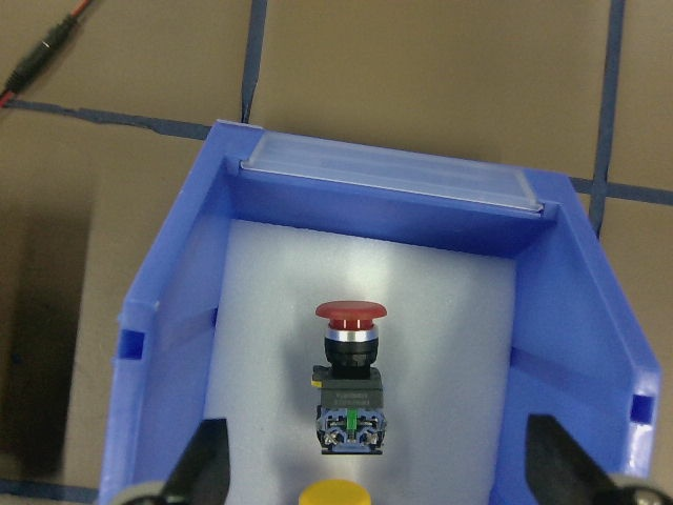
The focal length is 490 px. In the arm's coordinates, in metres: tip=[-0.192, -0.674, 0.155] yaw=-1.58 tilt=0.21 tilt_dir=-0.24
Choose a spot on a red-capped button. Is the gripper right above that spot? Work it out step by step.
Red-capped button: at (349, 368)
Going straight down, the gripper lands at: (355, 383)
Error right in the image ≈ -0.002 m
Error up in the image ≈ 0.007 m
Image right, in the arm's axes = (cos(yaw), sin(yaw)) = (cos(-1.58), sin(-1.58)) = (-0.009, -1.000)
Image up, in the arm's axes = (-sin(yaw), cos(yaw)) = (1.000, -0.009)
Move = error right * image right + error up * image up = -0.002 * (-0.009, -1.000) + 0.007 * (1.000, -0.009) = (0.007, 0.002) m
New position = tip + move = (-0.192, -0.674) + (0.007, 0.002) = (-0.185, -0.672) m
Distance to move = sqrt(0.007^2 + 0.002^2) = 0.007 m
Lined up (within 0.02 m)? 0.007 < 0.02, so yes
